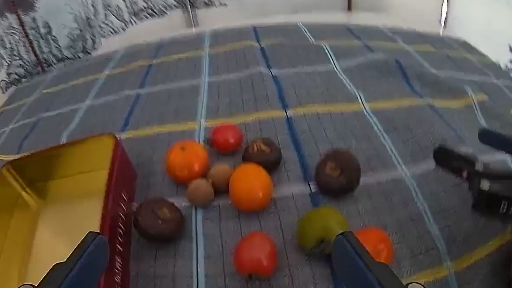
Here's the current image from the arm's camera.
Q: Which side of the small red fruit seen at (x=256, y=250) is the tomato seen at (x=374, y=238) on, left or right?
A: Right
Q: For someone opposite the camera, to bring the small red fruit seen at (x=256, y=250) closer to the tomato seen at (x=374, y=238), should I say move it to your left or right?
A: Left
